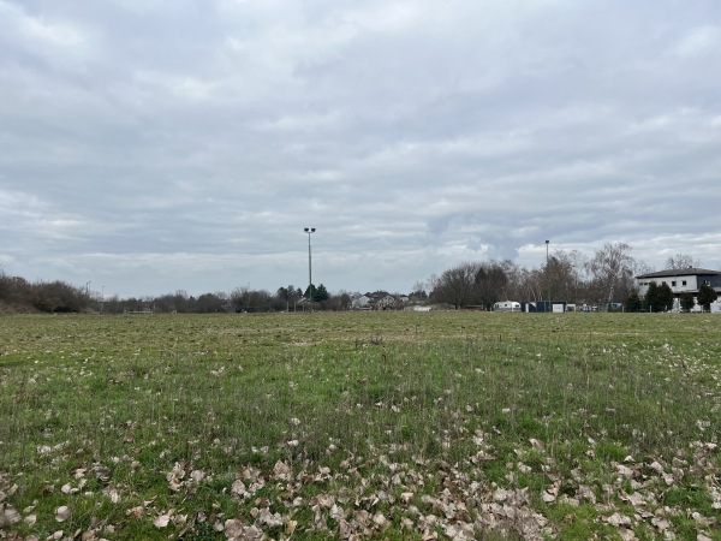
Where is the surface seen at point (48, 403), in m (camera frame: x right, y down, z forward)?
(-5.22, 2.22, 8.25)

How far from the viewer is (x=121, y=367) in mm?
10875

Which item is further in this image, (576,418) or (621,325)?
(621,325)

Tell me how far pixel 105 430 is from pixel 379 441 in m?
3.80

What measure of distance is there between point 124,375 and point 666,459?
957 cm

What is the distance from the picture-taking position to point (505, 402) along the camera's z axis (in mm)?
8406

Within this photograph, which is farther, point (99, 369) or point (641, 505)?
point (99, 369)

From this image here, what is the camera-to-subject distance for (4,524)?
14.8ft

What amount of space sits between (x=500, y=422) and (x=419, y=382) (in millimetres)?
2066

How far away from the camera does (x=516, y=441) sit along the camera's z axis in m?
7.05

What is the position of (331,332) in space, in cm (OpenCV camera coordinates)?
(-129, 271, 2158)

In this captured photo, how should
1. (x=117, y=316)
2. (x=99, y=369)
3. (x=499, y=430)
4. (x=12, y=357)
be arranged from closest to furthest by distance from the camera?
(x=499, y=430)
(x=99, y=369)
(x=12, y=357)
(x=117, y=316)

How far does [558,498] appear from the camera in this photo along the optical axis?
558cm

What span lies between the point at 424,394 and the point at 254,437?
3.25m

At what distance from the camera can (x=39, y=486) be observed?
5.25m

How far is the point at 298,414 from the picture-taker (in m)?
7.79

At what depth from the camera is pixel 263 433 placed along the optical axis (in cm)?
693

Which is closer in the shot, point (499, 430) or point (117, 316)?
point (499, 430)

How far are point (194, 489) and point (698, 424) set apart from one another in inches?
287

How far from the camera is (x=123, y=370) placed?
1054 cm

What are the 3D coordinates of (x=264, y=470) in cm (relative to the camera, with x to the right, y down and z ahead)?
(-116, 243, 598)

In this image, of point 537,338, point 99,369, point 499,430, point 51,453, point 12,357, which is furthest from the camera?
point 537,338

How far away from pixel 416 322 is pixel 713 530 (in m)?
25.5
